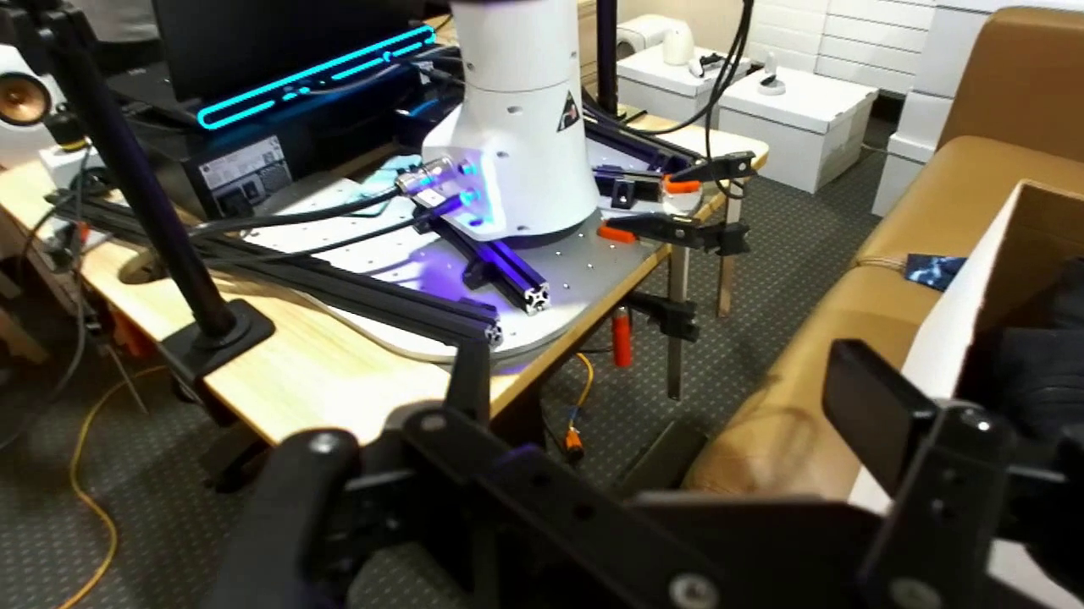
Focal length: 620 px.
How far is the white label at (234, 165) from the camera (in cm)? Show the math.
Real span ≈ 9.7 cm
Endpoints: (204, 178), (280, 147)
Apparent span = √((280 - 204)² + (178 - 147)²) = 82 px
Distance = focal length × real span / apparent span = 620 × 9.7 / 82 = 73.3 cm
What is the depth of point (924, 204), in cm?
121.8
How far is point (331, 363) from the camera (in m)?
0.55
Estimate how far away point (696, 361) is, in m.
1.51
